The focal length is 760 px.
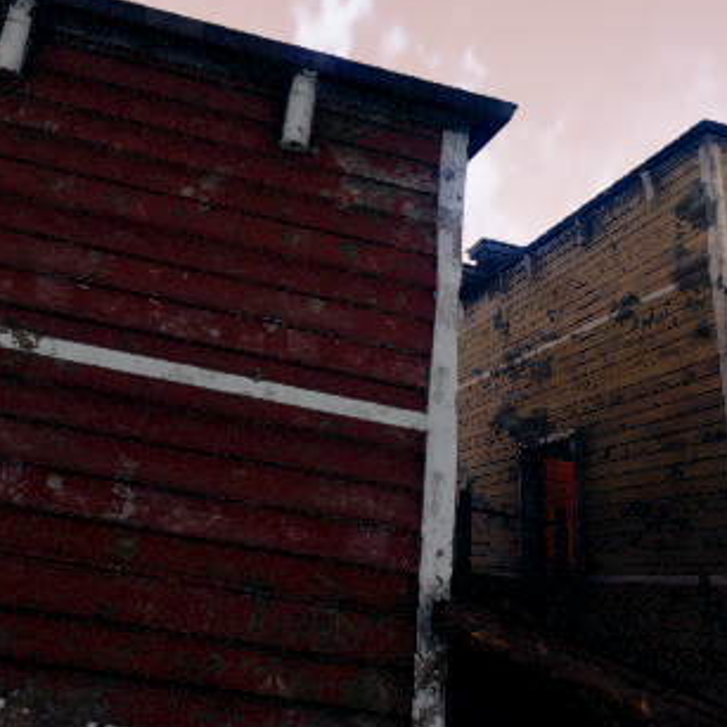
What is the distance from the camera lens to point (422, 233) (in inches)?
188

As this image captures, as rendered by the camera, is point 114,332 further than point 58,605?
Yes

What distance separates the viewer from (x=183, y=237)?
13.8ft

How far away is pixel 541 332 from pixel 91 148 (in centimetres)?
1193

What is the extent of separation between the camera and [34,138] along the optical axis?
4044mm

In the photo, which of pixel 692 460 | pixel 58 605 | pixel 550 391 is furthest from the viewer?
pixel 550 391

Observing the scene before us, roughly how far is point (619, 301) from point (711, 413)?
272 centimetres

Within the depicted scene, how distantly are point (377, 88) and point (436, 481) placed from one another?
244 centimetres

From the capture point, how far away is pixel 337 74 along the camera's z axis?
4606 mm

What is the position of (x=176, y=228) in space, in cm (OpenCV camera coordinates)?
(-108, -78, 420)

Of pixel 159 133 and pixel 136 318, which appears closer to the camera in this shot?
pixel 136 318

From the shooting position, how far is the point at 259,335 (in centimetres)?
424

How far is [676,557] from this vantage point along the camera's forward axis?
11.0 meters

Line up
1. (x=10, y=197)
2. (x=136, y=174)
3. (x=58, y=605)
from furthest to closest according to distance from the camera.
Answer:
(x=136, y=174)
(x=10, y=197)
(x=58, y=605)

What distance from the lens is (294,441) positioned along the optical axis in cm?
417

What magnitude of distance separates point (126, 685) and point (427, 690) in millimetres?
1483

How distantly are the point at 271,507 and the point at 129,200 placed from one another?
189 cm

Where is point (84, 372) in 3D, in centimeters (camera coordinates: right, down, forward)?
(-147, 5, 384)

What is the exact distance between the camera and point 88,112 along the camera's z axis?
420cm

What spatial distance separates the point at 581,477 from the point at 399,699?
9.67 meters

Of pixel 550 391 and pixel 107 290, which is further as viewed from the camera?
pixel 550 391

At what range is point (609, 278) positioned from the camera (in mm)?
13279

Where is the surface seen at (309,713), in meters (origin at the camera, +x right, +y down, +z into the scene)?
(-0.29, 1.66, 3.87)
